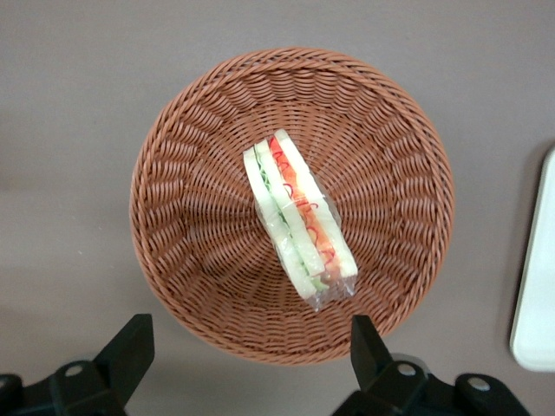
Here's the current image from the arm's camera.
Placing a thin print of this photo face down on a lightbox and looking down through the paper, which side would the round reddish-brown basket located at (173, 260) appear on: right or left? right
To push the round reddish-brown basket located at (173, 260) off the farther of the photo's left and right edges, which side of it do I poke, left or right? left
